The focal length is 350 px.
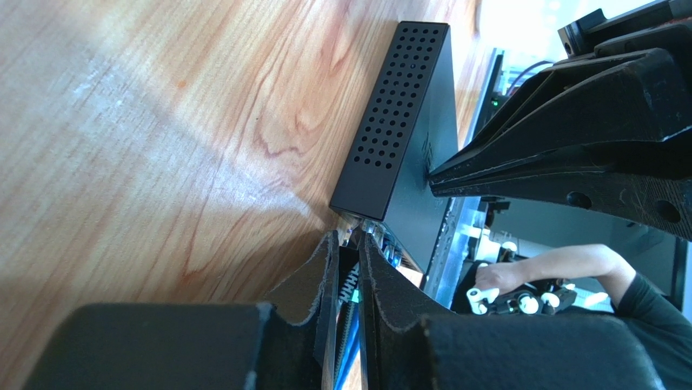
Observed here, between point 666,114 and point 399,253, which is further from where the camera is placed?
point 399,253

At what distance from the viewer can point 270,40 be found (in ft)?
0.31

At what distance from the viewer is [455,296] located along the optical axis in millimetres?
1021

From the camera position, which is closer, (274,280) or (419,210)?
(274,280)

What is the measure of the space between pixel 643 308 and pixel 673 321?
61 mm

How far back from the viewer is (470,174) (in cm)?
17.4

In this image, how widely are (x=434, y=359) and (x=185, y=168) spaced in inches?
2.71

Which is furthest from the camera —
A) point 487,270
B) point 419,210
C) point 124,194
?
point 487,270

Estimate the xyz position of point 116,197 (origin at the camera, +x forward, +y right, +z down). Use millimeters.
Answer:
(67, -45, 0)

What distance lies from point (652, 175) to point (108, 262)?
0.15 meters

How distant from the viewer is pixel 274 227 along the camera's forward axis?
0.12 metres

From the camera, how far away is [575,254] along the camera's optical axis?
3.181 feet

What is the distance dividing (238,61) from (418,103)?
0.09m

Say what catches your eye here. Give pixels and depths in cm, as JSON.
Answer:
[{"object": "wooden table", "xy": [146, 122], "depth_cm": 6.9}]

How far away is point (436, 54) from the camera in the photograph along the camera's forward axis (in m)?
0.16

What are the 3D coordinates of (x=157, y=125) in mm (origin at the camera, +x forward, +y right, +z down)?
(71, -39, -15)

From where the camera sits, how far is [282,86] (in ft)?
0.34

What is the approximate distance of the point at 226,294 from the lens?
4.08 inches
